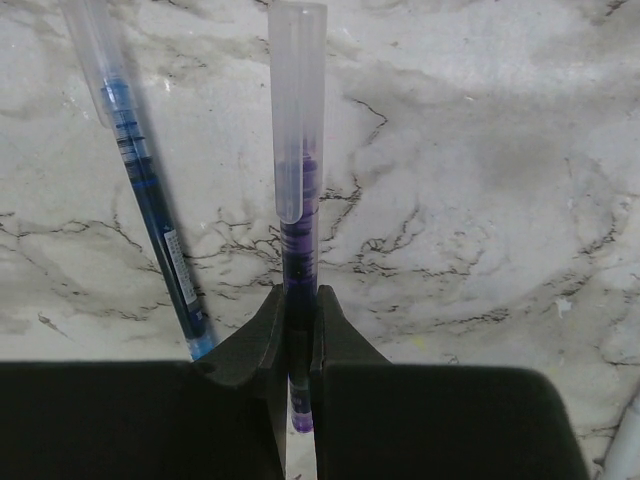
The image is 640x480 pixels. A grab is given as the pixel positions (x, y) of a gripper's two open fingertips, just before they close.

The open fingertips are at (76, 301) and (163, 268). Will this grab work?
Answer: No

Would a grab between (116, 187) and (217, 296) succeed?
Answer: No

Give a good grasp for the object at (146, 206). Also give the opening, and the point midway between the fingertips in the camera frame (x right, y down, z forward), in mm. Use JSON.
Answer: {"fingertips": [[118, 248], [215, 219]], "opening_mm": 41, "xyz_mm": [-61, -4, 152]}

